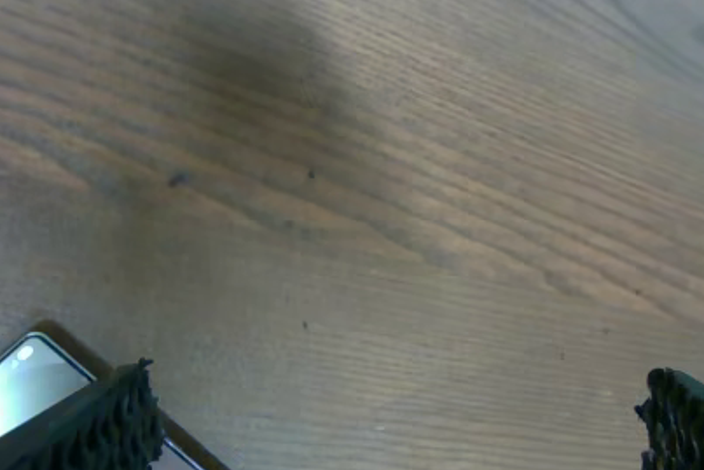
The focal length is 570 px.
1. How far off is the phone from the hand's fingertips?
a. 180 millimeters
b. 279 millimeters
a
